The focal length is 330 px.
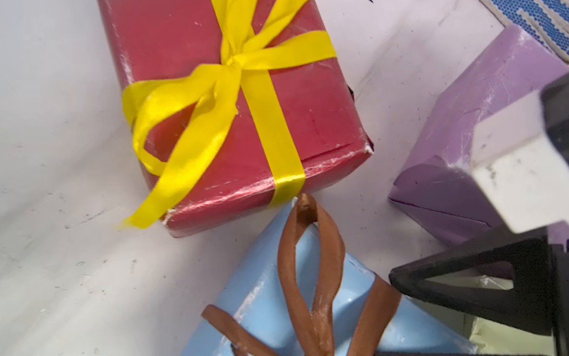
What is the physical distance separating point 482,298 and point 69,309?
25.7cm

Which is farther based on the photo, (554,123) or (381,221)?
(381,221)

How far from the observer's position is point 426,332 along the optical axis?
18.3cm

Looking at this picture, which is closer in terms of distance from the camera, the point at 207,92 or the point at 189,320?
the point at 207,92

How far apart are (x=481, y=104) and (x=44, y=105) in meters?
0.31

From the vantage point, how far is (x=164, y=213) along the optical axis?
16.6 cm

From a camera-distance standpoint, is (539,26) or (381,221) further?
(539,26)

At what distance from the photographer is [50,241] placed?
0.21 meters

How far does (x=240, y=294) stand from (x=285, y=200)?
0.222ft

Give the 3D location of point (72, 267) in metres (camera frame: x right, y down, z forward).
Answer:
(-0.148, 0.059, 0.211)

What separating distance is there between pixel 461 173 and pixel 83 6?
0.31 m

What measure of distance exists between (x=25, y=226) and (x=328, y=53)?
232 mm

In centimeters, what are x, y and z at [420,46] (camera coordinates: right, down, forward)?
(13.1, -11.8, 35.5)

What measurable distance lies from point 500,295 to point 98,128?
0.28 m

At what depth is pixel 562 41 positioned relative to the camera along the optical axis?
40.6 centimetres

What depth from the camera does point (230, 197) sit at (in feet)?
0.59

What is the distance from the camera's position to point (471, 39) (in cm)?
37.7

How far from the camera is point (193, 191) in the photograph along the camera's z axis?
0.17m

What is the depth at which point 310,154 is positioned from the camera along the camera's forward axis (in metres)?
0.20

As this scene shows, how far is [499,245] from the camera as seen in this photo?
0.17 m

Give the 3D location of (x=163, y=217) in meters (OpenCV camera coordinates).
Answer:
(-0.064, 0.020, 0.167)

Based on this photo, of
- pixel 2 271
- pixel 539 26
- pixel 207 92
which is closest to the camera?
pixel 207 92

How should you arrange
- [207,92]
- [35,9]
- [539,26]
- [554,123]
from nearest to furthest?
[554,123] < [207,92] < [35,9] < [539,26]
